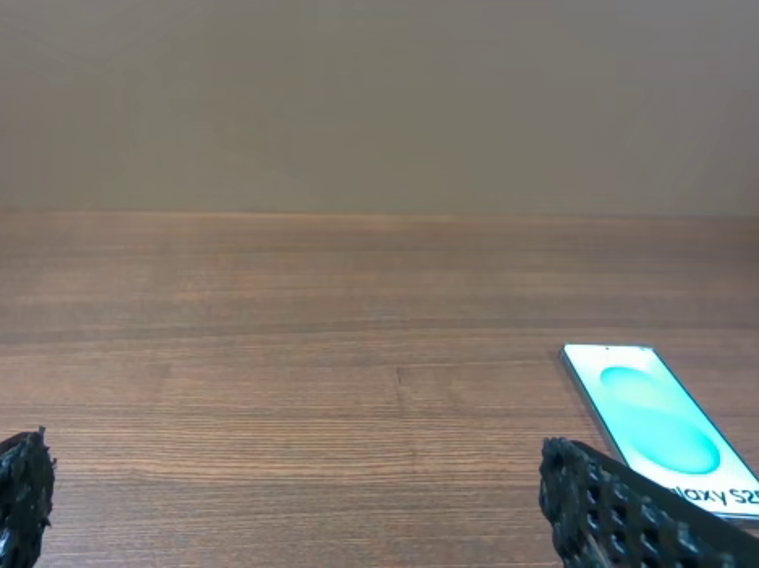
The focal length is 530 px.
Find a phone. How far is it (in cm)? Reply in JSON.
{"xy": [667, 439], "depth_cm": 31.9}
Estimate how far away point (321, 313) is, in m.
0.448
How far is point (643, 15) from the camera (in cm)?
52.7
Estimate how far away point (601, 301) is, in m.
0.470
